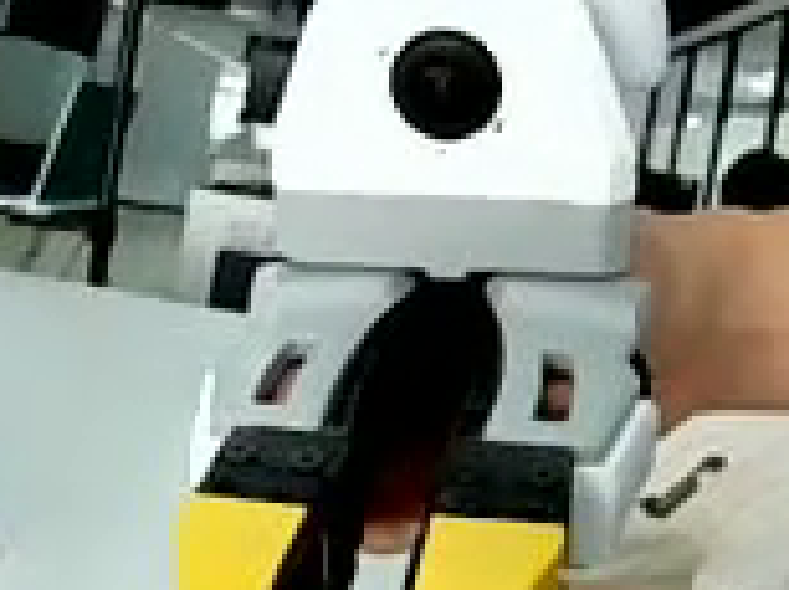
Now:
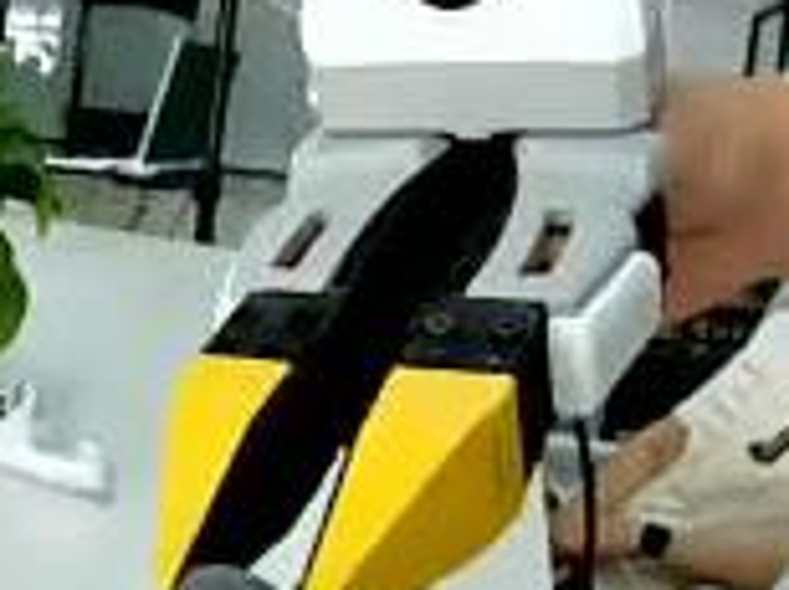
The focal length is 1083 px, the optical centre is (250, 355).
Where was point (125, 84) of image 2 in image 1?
[24, 117]
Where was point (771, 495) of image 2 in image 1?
[666, 550]
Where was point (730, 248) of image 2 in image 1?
moved
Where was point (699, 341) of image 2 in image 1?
hidden
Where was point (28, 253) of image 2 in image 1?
out of view
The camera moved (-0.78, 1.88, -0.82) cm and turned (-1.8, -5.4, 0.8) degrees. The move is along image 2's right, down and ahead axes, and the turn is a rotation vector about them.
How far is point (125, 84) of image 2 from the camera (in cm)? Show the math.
Same point in image 1: (24, 117)
Lens distortion: too large to triangulate
Depth ≈ 532.5 cm
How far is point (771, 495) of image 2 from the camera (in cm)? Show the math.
Same point in image 1: (666, 550)
Lens distortion: too large to triangulate
Depth ≈ 107.9 cm
